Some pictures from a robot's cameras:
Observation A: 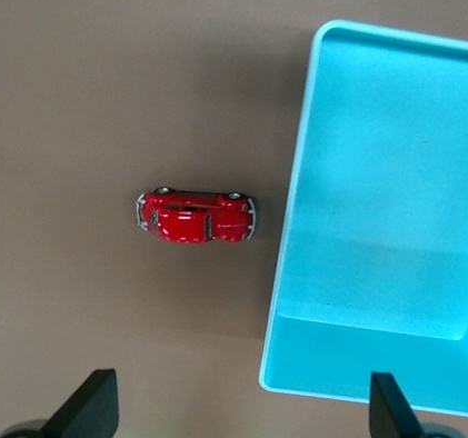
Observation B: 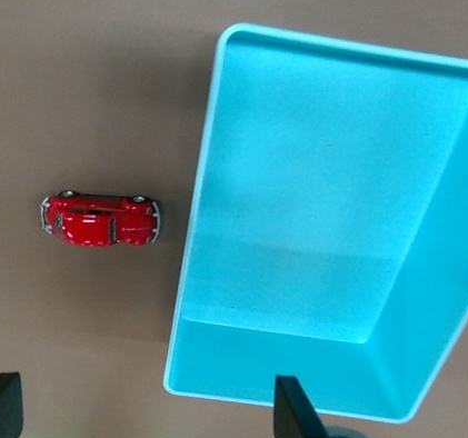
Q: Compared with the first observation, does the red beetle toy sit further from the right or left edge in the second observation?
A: right
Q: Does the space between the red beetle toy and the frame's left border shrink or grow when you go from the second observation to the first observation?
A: grow
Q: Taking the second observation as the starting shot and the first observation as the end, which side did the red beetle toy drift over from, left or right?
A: left
